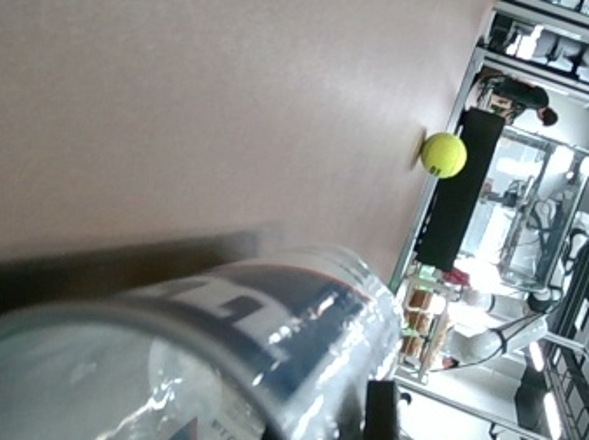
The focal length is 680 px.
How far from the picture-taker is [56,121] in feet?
0.427

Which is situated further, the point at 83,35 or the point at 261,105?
the point at 261,105

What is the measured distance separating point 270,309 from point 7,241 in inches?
2.12

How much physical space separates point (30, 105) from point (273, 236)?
20.5cm

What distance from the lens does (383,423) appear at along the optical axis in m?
0.139

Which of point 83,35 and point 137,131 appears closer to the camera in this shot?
point 83,35

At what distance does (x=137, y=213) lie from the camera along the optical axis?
17.6 centimetres

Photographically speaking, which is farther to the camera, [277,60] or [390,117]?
[390,117]

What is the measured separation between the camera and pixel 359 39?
0.342m

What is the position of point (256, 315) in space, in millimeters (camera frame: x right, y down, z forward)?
(-8, 20, 146)

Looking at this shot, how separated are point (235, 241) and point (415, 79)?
0.409m

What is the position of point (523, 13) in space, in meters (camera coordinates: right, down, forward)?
(0.447, -0.407, 1.267)

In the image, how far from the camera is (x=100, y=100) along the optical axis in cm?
14.1

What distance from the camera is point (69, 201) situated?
0.473ft

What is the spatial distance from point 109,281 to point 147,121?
1.65 inches

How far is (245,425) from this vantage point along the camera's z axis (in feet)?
0.744

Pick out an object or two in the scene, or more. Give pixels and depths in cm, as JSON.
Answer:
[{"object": "can", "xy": [152, 374], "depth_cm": 20.7}]

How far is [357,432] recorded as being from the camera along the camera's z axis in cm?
14.7
